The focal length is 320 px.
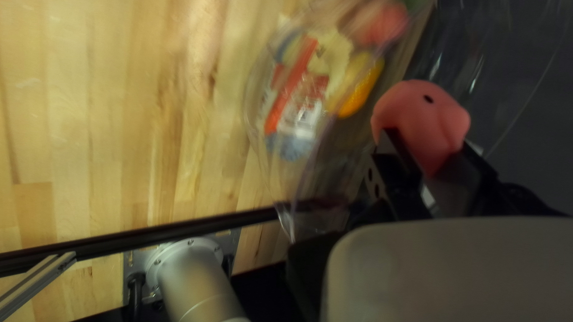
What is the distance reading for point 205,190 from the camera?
1.589ft

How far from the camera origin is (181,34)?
35.9 cm

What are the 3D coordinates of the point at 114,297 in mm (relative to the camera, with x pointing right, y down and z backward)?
(-263, 216, -493)

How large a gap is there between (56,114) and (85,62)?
6.4 cm

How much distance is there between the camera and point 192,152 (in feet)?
1.442

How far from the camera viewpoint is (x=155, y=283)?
48.9 centimetres

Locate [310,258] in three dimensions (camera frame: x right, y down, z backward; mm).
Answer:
(8, 30, -96)

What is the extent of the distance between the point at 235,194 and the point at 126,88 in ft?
0.773

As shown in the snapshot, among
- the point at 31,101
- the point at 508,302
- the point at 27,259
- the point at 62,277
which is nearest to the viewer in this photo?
the point at 508,302

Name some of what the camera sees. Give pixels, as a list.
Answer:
- yellow pepper (363, 83)
- bowl (254, 127)
- pink toy (421, 116)
- snack wrapper (295, 99)

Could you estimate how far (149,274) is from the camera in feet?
1.619

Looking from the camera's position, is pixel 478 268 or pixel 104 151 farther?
pixel 104 151

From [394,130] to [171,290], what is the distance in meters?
0.417

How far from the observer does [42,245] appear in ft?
1.291

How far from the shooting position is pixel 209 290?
1.458 ft

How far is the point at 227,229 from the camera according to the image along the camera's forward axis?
53.1 centimetres

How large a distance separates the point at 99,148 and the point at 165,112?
0.085 meters

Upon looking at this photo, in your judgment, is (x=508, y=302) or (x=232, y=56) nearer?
(x=508, y=302)
